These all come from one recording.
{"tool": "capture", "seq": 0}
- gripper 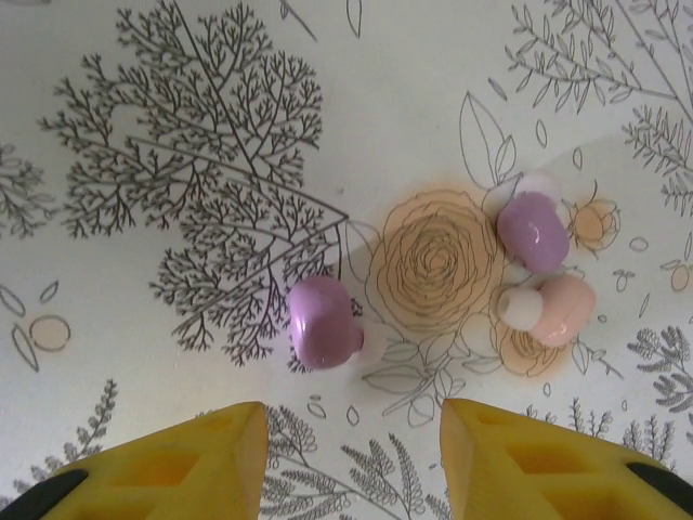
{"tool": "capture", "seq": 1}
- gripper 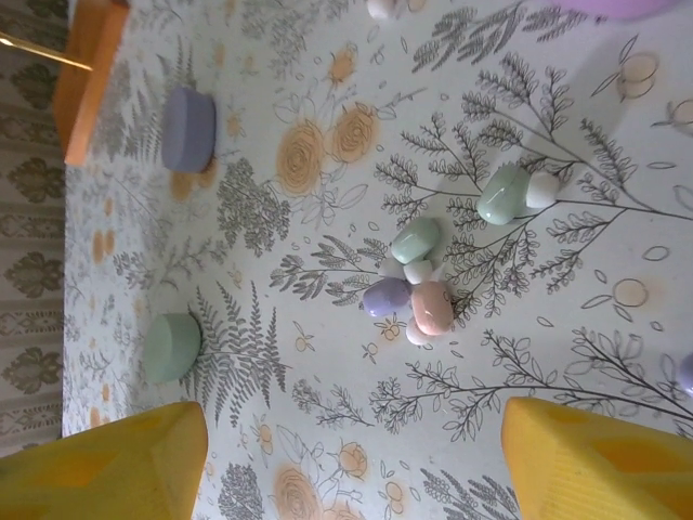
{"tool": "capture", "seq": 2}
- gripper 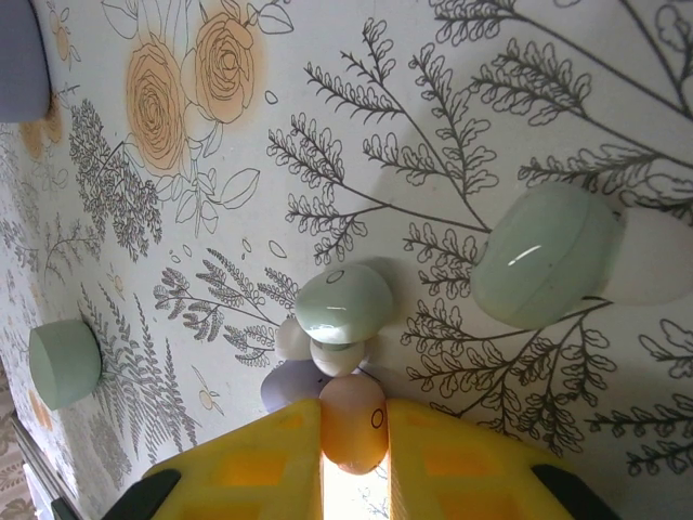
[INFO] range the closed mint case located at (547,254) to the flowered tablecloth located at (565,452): 4.0 centimetres
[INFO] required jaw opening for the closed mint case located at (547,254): 1.5 centimetres
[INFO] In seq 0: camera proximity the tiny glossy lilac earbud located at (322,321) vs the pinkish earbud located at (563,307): the tiny glossy lilac earbud
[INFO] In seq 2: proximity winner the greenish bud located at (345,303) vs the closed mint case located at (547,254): the closed mint case
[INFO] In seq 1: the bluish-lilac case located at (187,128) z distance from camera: 28.6 centimetres
